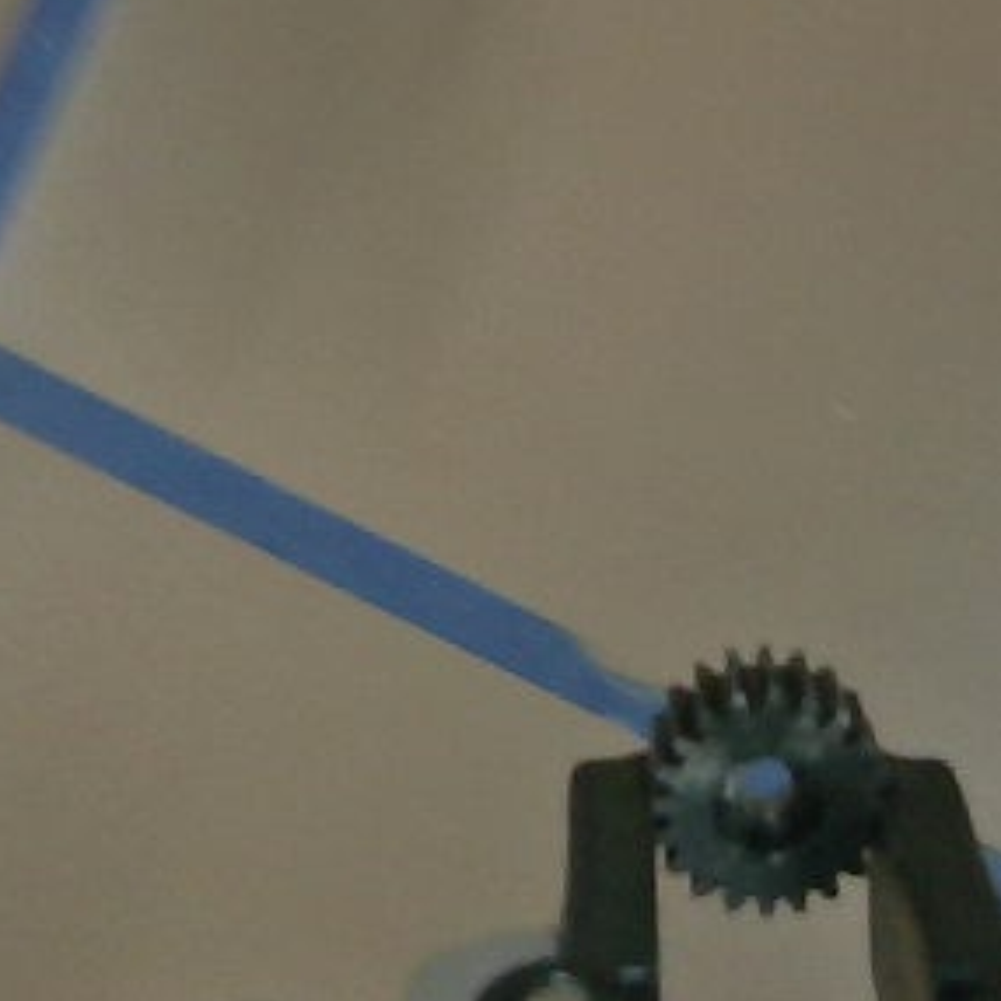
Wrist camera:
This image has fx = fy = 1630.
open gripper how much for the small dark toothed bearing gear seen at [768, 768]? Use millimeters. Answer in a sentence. The physical width of the small dark toothed bearing gear seen at [768, 768] comes out to 22 millimeters.
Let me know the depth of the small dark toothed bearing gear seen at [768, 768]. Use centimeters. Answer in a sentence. The small dark toothed bearing gear seen at [768, 768] appears at a camera distance of 15.6 centimeters.
